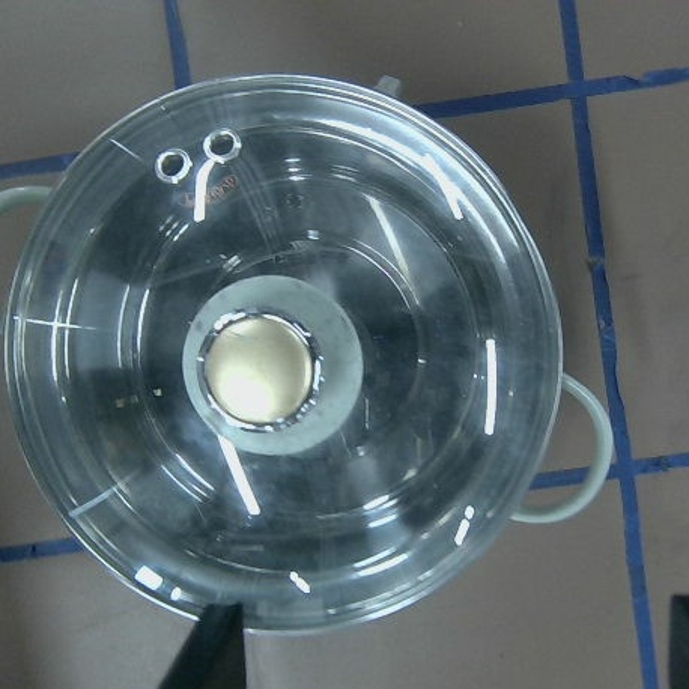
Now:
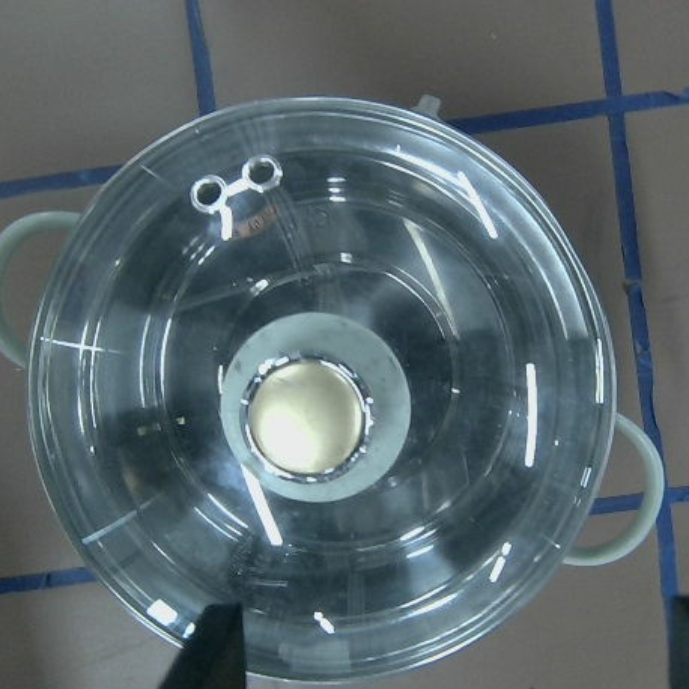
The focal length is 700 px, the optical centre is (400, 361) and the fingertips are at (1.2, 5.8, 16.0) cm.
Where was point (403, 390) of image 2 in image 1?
[355, 348]
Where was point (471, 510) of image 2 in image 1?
[435, 477]
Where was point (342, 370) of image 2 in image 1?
[295, 327]
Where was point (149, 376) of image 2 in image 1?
[124, 345]
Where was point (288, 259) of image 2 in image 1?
[259, 237]
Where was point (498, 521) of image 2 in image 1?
[456, 482]
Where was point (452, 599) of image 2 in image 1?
[411, 554]
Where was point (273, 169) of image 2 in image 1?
[232, 141]
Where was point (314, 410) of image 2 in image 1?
[266, 362]
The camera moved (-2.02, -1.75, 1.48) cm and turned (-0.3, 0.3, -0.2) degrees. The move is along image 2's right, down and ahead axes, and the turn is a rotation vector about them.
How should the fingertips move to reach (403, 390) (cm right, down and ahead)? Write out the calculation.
In image 1: (355, 348)
Lens distortion: small
With the camera's turn undone = (355, 348) rotated by (0.3, -0.3, 0.2) degrees = (351, 344)
Shift in x = 351 - 403 = -52 px
Pixels from centre = 351 - 400 = -49 px
Depth = (focal length × move right - pixels from centre × move ahead) / shift = (700 × (-2.02) - (-49) × 1.48) / (-52) = (-1414 - (-72.52)) / (-52) = -1341.48 / (-52) = 25.8 cm
Right of the camera = (x - centre x) × depth / focal length = (403 - 400) × 25.8 / 700 = 0.1 cm
Down from the camera = (y - centre y) × depth / focal length = (390 - 361) × 25.8 / 700 = 1.1 cm
From the fingertips = (right, down, depth) - fingertips = (0.1, 1.1, 25.8) - (1.2, 5.8, 16.0) = (-1.1, -4.7, 9.8) cm
Between the fingers? no
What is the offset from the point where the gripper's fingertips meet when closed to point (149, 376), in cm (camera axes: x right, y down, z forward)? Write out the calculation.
In image 1: (124, 345)
Lens distortion: small
With the camera's turn undone = (124, 345) rotated by (0.3, -0.3, 0.2) degrees = (120, 340)
Shift in y = 340 - 376 = -36 px
Pixels from centre = 340 - 361 = -21 px
Depth = (focal length × move down - pixels from centre × move ahead) / shift = (700 × (-1.75) - (-21) × 1.48) / (-36) = (-1225 - (-31.08)) / (-36) = -1193.92 / (-36) = 33.2 cm
Right of the camera = (x - centre x) × depth / focal length = (149 - 400) × 33.2 / 700 = -11.9 cm
Down from the camera = (y - centre y) × depth / focal length = (376 - 361) × 33.2 / 700 = 0.7 cm
From the fingertips = (right, down, depth) - fingertips = (-11.9, 0.7, 33.2) - (1.2, 5.8, 16.0) = (-13.1, -5.1, 17.2) cm
Between the fingers? no
